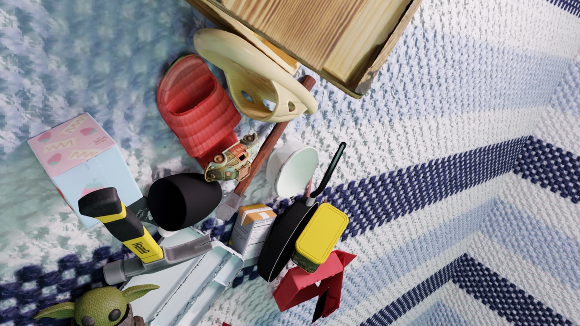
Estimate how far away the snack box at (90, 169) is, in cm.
51.1
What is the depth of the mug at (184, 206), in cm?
67.1
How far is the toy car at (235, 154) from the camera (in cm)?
65.9
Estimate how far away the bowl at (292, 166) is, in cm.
81.4
